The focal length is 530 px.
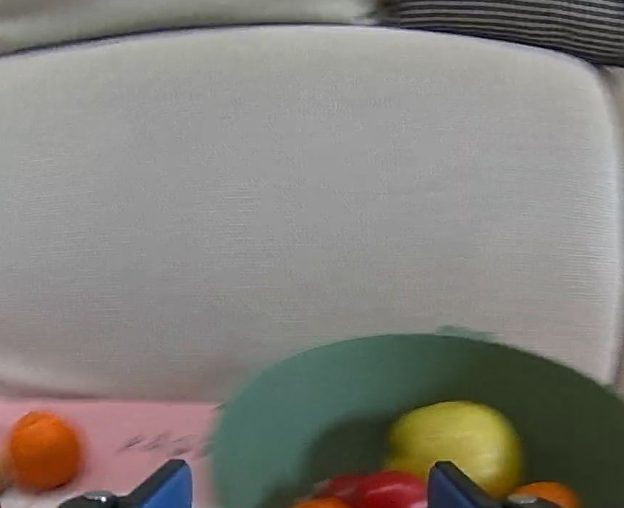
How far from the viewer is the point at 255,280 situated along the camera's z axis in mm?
374

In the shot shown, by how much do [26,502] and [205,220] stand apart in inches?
8.67

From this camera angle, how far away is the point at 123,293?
0.378 m

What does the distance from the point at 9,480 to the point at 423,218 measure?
0.316 meters

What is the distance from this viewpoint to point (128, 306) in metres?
0.377

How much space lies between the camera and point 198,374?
1.232 feet

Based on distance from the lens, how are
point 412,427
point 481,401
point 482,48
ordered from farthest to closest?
point 482,48
point 481,401
point 412,427

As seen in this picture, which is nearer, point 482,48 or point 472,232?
point 472,232

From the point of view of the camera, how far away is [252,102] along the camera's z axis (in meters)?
0.390

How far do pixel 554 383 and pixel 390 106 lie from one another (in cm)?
22.8

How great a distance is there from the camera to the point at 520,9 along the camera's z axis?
0.420 meters

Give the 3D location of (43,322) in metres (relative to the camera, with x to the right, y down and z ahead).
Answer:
(-0.206, 0.046, 0.380)

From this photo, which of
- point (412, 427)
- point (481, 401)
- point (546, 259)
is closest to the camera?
point (412, 427)

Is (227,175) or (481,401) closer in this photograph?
(481,401)

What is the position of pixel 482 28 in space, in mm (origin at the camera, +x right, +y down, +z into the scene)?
(150, -206, 443)

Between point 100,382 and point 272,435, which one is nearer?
point 272,435

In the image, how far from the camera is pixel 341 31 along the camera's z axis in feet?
1.392

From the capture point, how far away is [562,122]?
386 millimetres

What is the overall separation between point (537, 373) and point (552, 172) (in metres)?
0.181

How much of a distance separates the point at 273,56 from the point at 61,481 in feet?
1.081

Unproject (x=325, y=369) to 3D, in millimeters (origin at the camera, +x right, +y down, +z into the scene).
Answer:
(7, 57, 267)

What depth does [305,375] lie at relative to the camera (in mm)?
261

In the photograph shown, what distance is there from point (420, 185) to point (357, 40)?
0.440 ft
